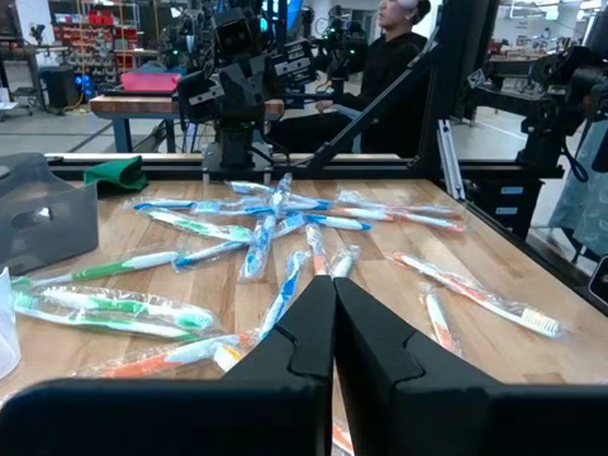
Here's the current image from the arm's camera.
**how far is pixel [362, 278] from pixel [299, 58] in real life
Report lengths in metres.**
0.312 metres

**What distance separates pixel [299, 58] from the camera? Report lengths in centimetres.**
55.9 centimetres

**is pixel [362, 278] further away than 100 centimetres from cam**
no

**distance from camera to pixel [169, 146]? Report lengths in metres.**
2.692 metres

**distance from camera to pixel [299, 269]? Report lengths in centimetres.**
45.3 centimetres

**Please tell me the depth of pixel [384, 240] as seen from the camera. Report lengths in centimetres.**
53.9 centimetres

